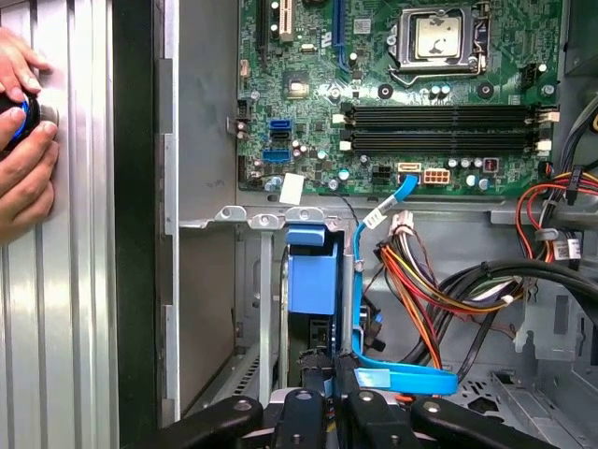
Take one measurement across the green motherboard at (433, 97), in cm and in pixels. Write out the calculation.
Real span ≈ 25.0 cm
Endpoints: (238, 94), (556, 99)
Span in pixels = √((556 − 238)² + (99 − 94)²) = 318 px
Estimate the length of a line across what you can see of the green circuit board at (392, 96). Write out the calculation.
Real span ≈ 24.9 cm
Endpoints: (238, 94), (556, 99)
Span in pixels = √((556 − 238)² + (99 − 94)²) = 318 px
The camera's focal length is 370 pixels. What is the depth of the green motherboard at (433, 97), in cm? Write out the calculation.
Distance from the camera = focal length × real span / span in pixels = 370 × 25.0 / 318 = 29.1 cm
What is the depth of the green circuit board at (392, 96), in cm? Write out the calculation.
Distance from the camera = focal length × real span / span in pixels = 370 × 24.9 / 318 = 29.0 cm
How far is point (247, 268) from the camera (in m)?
0.335
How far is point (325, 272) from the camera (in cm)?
16.8
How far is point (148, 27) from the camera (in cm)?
15.5
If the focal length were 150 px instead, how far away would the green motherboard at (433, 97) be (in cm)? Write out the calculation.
Distance from the camera = focal length × real span / span in pixels = 150 × 25.0 / 318 = 11.8 cm
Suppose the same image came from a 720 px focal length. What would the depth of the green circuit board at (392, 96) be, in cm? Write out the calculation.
Distance from the camera = focal length × real span / span in pixels = 720 × 24.9 / 318 = 56.4 cm
